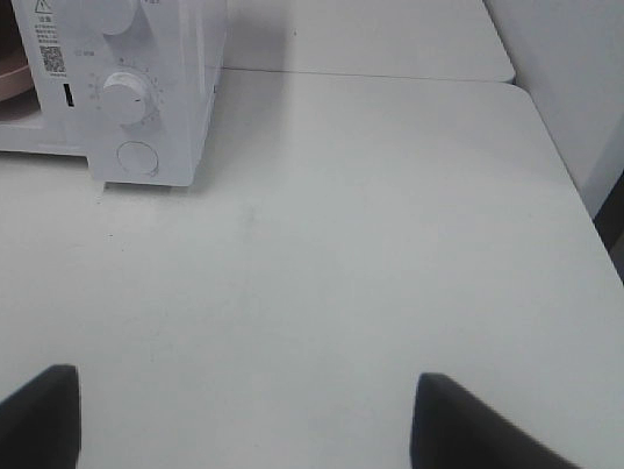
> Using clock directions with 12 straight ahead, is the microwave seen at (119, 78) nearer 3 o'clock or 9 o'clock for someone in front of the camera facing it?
3 o'clock
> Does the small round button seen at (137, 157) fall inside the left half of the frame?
yes
